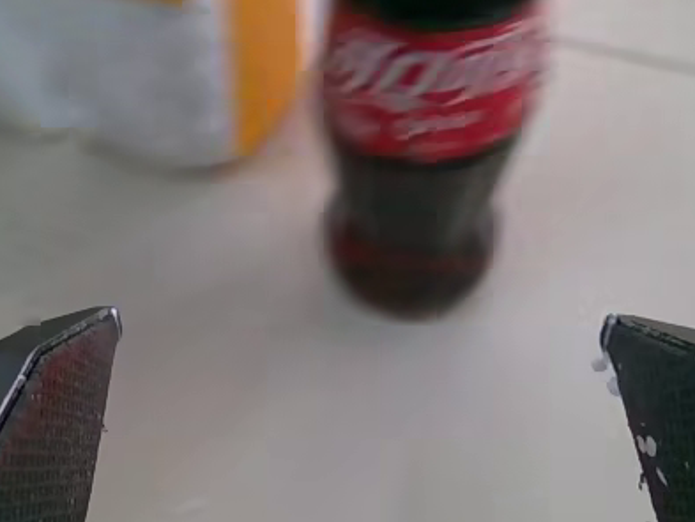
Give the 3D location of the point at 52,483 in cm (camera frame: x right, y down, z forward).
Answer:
(-3.1, 2.4, 7.0)

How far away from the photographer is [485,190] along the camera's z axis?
0.199 metres

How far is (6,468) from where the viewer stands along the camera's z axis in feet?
0.198

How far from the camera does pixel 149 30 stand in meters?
0.206

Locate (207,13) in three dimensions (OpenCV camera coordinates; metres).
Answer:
(-0.041, -0.073, 0.205)

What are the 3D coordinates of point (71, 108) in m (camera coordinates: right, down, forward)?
(-0.106, -0.059, 0.260)

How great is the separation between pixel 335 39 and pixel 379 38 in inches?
0.56

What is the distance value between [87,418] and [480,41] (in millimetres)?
116

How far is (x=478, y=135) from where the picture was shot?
174mm

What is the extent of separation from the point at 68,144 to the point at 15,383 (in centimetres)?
23.9

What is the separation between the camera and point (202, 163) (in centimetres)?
26.4

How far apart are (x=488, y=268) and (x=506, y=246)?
0.012 metres

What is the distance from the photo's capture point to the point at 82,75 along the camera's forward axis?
9.39 inches

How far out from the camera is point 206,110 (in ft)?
0.768

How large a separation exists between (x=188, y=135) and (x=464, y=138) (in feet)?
0.375

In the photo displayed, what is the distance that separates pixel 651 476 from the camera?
0.301 ft

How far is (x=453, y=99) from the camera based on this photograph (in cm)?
16.4
